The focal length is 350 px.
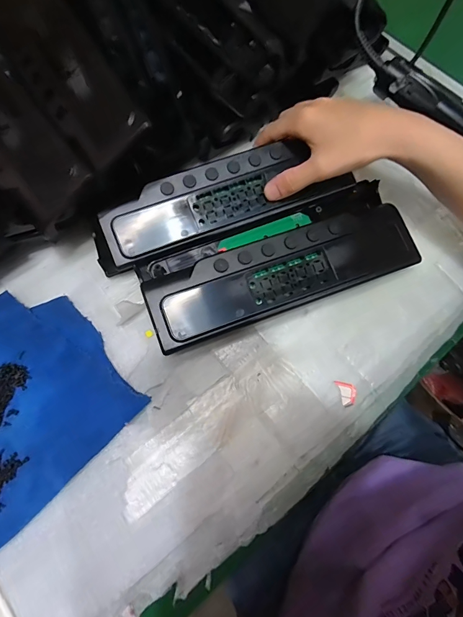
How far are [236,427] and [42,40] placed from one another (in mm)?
366

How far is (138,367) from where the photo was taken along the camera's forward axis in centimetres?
30.9

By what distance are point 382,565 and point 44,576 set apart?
278 millimetres

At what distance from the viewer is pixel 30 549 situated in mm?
263

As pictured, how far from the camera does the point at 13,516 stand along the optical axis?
0.876ft

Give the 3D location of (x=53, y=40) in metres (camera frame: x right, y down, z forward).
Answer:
(-0.149, -0.225, 0.297)

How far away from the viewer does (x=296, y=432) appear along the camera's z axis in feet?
0.961

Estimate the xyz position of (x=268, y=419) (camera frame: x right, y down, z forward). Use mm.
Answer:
(31, 93, 295)

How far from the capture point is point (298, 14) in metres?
0.332

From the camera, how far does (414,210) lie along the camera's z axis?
1.185 ft

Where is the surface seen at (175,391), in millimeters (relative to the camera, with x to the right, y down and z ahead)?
(-48, 72, 305)

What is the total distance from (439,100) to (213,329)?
12.44 inches

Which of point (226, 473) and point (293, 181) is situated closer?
point (226, 473)

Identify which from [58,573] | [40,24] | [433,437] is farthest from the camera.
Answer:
[433,437]

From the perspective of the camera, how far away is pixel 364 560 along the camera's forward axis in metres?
0.332

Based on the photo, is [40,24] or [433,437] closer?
[40,24]

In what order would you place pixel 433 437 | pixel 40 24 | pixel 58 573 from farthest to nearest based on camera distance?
pixel 433 437 → pixel 40 24 → pixel 58 573

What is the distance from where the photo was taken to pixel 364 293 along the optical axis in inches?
13.10

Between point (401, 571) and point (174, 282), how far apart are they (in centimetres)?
30.2

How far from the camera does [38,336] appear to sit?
306 millimetres

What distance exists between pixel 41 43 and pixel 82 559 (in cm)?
41.5

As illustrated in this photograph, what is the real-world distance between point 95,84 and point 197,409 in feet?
0.898
